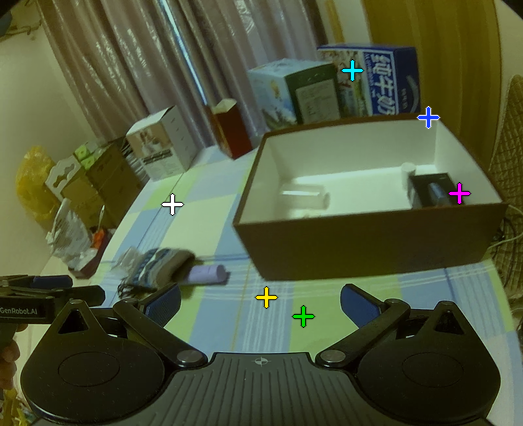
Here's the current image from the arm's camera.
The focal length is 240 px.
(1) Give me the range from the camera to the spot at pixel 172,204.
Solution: 0.593 m
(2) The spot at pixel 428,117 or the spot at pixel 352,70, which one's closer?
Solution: the spot at pixel 428,117
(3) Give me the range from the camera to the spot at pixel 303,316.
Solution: 0.302 m
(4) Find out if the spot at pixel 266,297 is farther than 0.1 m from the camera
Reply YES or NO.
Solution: YES
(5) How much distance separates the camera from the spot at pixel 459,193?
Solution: 0.284 m
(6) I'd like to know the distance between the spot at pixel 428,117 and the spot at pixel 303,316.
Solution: 0.404 m
